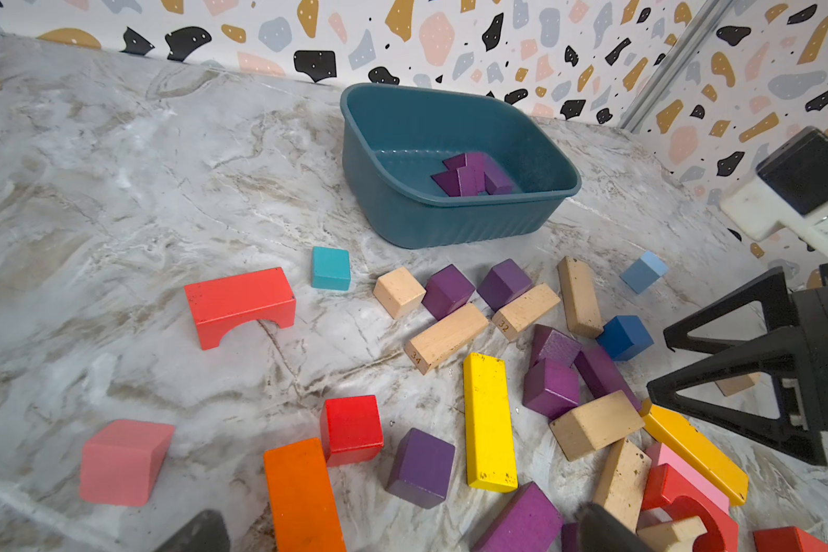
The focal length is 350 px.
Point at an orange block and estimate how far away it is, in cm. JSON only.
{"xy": [302, 504], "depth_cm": 17.0}
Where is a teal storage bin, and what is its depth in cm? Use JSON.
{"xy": [411, 128], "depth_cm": 39.4}
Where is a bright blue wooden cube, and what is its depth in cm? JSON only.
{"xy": [624, 340], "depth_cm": 31.2}
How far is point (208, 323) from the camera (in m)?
0.203
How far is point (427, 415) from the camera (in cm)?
24.2
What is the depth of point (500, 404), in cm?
24.7
